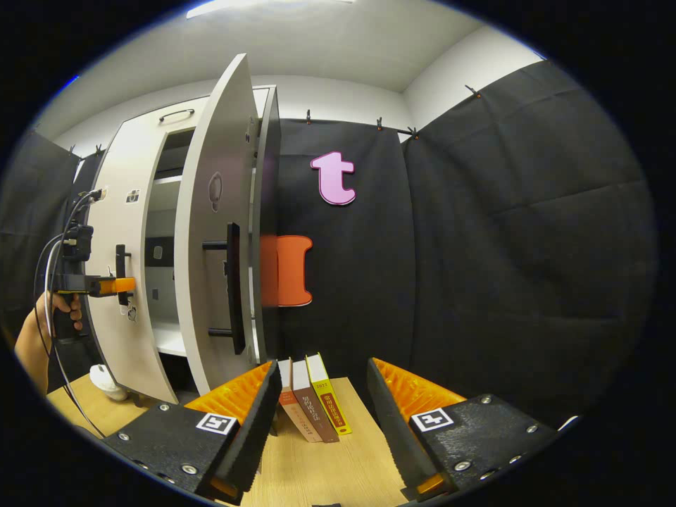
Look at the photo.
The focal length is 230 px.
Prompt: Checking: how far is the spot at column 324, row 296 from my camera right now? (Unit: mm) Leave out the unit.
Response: 680

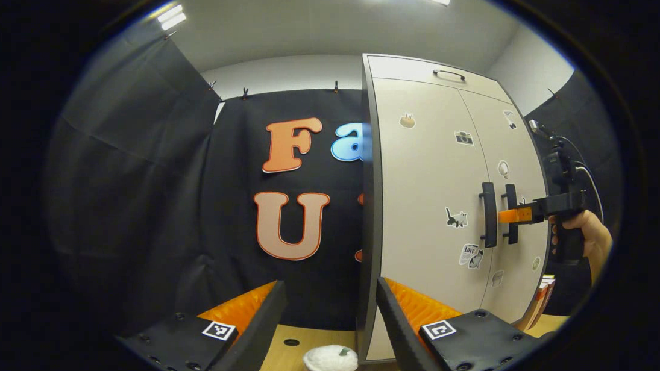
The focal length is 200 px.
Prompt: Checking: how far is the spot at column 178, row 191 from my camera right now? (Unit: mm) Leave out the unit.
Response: 561

